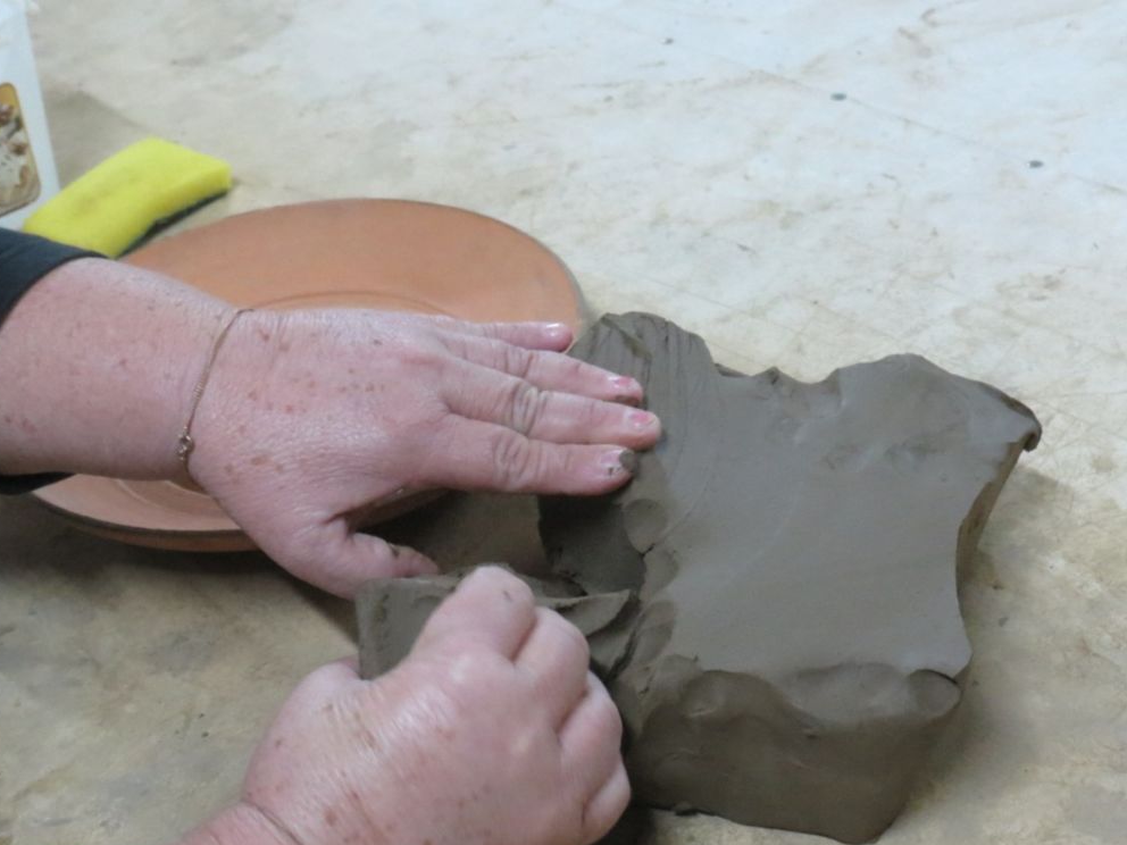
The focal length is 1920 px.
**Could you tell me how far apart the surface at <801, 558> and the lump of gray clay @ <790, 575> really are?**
0.8 cm

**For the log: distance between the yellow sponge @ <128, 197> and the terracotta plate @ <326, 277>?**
13.8 cm

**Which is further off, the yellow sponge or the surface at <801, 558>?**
The yellow sponge

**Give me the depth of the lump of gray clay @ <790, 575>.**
60.6 cm

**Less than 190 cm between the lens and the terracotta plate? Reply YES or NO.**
YES

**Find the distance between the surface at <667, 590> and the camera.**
61.4 cm

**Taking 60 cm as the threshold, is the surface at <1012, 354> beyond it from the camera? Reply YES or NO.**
YES

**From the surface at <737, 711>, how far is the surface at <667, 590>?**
4.7 cm

